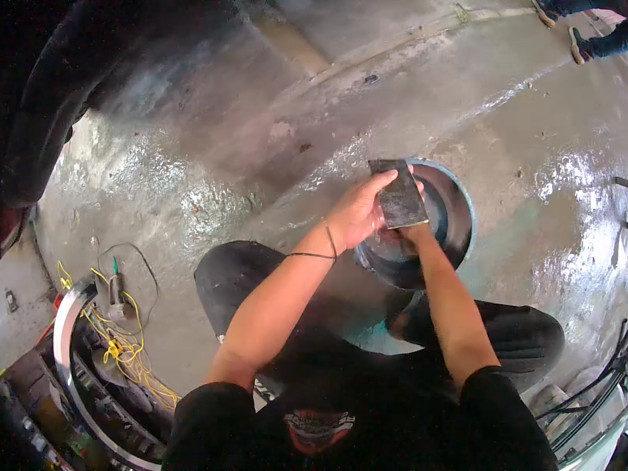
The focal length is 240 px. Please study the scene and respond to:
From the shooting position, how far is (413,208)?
346 millimetres

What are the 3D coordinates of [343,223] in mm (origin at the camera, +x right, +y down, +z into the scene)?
(40, -17, 333)

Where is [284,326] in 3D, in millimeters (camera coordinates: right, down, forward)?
(-44, 128, 327)

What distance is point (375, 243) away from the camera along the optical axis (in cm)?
58.7

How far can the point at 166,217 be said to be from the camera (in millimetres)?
722

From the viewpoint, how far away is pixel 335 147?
633mm

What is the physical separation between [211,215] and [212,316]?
404mm

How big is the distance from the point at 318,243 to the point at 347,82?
0.537 metres

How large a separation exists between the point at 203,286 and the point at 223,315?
0.057 meters

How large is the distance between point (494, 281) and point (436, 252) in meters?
0.523

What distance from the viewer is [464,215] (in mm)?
439

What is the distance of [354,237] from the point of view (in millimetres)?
362

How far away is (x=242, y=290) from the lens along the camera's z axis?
359 mm

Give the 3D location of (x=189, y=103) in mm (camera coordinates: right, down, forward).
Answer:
(-427, -437, 644)

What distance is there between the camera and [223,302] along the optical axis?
360 millimetres

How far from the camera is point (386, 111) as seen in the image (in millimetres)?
600
